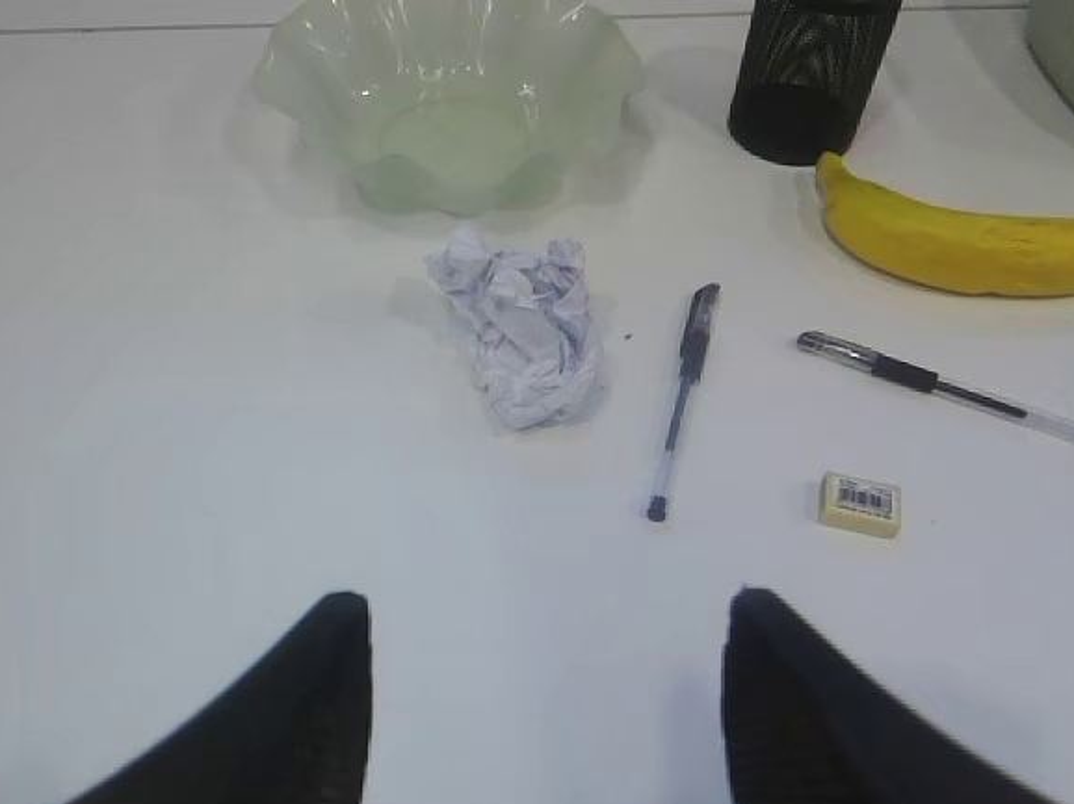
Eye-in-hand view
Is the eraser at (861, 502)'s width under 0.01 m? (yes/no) no
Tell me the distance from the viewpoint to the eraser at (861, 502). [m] 0.398 m
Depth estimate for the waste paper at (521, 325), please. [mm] 420 mm
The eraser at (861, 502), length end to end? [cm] 3.4 cm
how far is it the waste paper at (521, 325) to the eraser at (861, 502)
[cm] 16.9 cm
